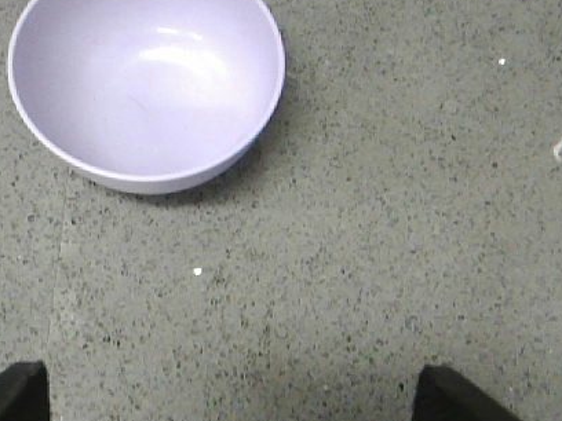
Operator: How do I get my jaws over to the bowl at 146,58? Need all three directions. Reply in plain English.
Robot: Approximately 4.7 cm left, 3.0 cm up and 29.4 cm forward.
